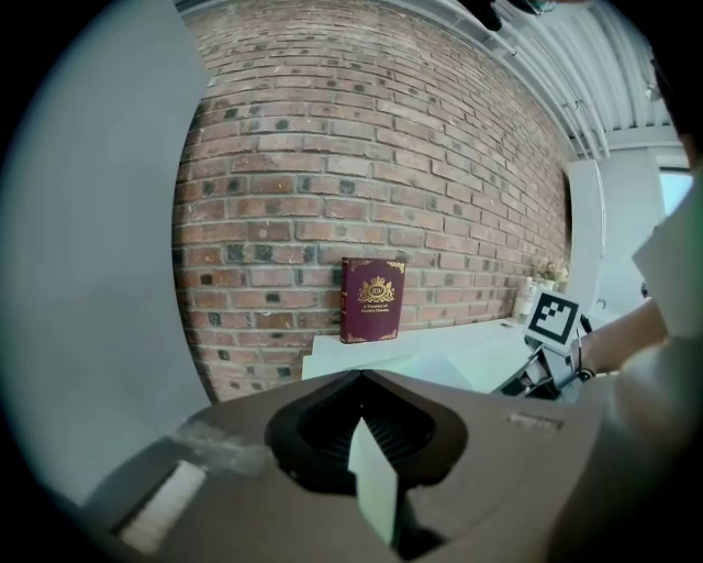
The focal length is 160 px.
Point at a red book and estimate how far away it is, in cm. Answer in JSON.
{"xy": [371, 284], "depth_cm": 40.1}
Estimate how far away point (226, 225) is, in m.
0.345
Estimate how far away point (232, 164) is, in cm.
31.2
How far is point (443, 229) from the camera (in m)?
0.467
